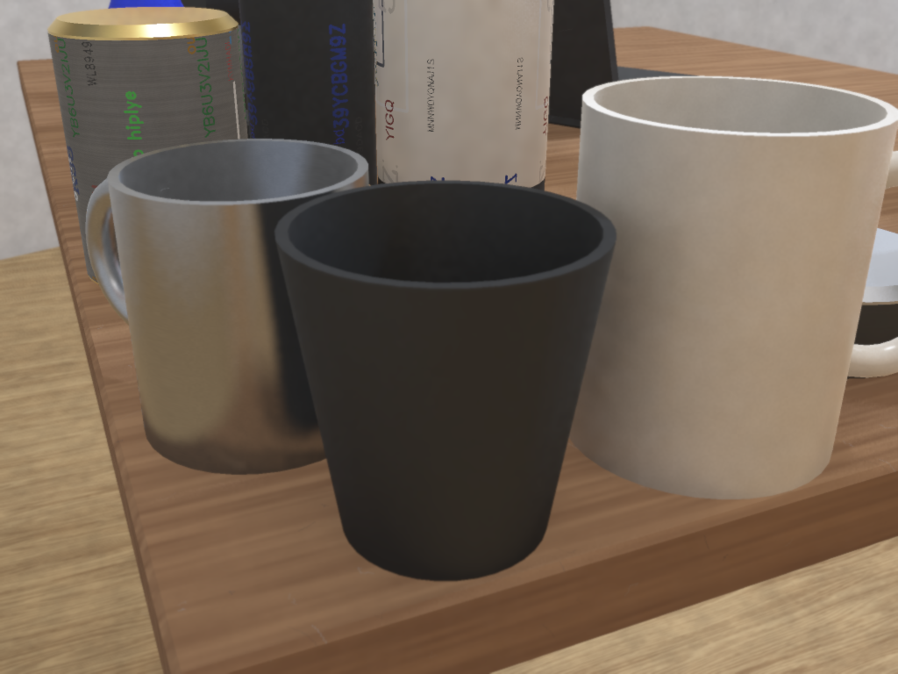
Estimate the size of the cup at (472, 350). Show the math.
True size ≈ 10.3 cm
Edge pixels: (433, 181), (521, 561)
Size in the image = √((521 - 433)² + (561 - 181)²) = 390 px
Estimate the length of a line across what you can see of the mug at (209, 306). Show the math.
True size ≈ 10.6 cm
Edge pixels: (185, 466), (236, 139)
Size in the image = √((236 - 185)² + (466 - 139)²) = 331 px
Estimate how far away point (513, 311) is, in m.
0.196
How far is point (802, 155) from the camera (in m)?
0.228
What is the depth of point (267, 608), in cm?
22.6
